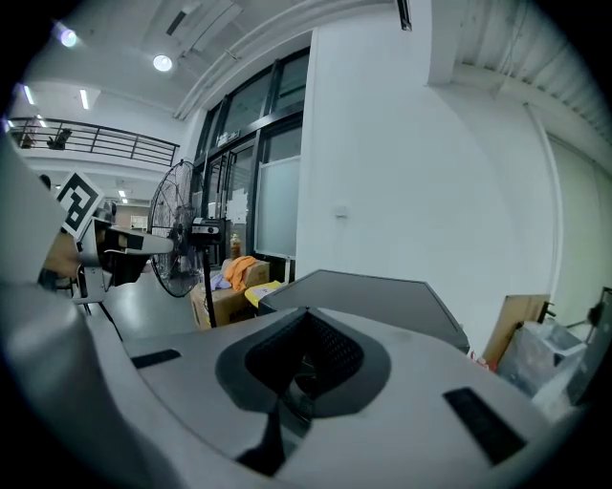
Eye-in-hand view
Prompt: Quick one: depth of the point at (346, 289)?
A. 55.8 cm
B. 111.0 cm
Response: A

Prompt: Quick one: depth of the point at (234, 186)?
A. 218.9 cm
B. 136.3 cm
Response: A

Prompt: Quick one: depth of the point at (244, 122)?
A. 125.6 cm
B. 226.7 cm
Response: B

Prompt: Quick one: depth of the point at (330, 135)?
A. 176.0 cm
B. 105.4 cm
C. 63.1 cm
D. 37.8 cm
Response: B

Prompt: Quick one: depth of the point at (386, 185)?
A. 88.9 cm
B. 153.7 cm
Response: A

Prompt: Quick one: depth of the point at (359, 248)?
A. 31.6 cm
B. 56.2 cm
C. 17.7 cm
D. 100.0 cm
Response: D

